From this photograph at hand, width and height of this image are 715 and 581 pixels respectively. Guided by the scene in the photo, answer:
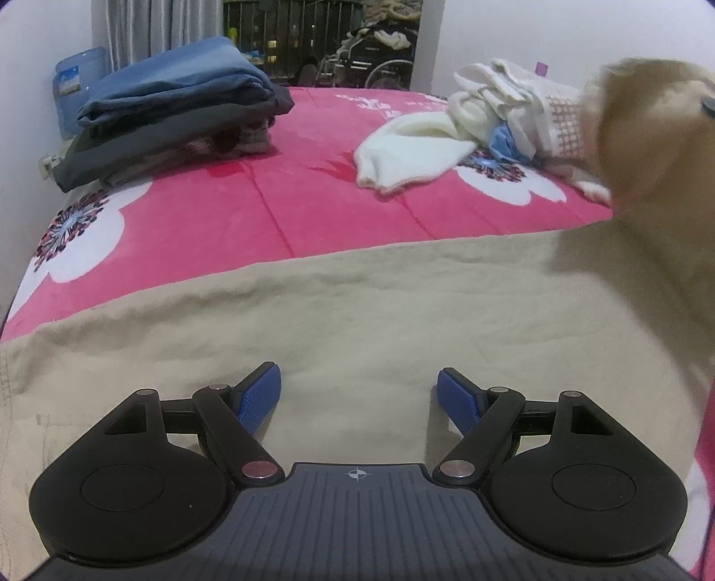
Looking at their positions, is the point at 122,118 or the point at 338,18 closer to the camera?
the point at 122,118

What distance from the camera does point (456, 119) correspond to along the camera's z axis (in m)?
0.48

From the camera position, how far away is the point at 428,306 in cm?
19.2

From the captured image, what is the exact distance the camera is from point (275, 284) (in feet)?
0.59

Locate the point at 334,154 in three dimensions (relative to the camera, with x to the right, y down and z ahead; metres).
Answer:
(-0.031, -0.176, 0.396)

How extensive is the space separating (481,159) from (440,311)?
1.204 ft

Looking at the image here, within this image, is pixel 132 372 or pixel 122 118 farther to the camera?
pixel 122 118

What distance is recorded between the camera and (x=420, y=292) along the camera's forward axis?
199 mm

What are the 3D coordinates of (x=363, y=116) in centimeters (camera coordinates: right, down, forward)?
(0.7, -31.9, 54.2)

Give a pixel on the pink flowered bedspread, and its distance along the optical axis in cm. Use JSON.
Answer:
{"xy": [277, 197], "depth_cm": 29.8}

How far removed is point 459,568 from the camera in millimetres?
35

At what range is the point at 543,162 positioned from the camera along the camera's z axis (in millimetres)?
468

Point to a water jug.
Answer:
(76, 85)

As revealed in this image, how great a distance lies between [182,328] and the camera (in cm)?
15.4

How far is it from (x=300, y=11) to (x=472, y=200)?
3.18 meters

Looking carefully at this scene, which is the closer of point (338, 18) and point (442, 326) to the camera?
point (442, 326)

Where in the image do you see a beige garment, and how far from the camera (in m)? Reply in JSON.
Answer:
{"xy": [358, 304], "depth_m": 0.184}

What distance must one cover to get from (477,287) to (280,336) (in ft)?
0.43

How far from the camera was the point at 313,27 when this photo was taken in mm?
2352

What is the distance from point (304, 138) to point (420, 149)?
16.3 centimetres
